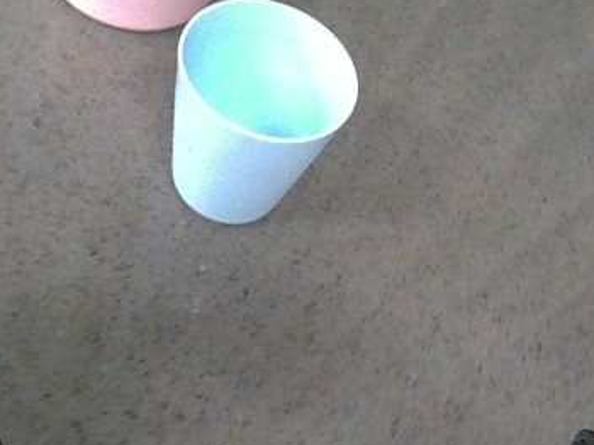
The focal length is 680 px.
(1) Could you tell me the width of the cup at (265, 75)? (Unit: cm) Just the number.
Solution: 7.1
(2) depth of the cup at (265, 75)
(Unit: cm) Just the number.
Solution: 32.0
